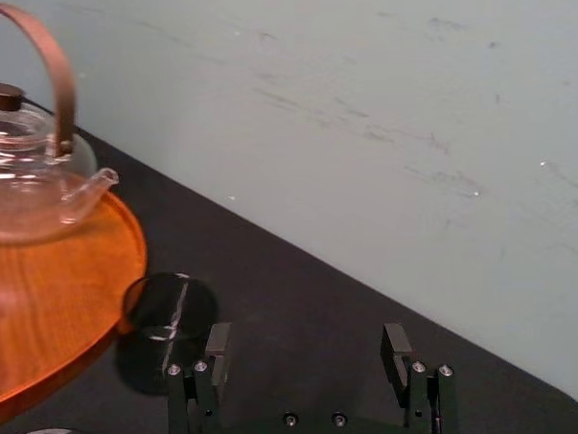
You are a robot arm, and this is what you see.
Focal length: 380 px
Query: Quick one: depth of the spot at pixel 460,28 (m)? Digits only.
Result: 0.341
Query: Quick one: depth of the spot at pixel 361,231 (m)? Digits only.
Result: 0.451
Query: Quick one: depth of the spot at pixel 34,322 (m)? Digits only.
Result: 0.279
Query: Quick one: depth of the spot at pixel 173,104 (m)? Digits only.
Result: 0.507
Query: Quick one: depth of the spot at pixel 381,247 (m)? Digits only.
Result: 0.447
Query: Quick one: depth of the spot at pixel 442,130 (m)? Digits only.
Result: 0.376
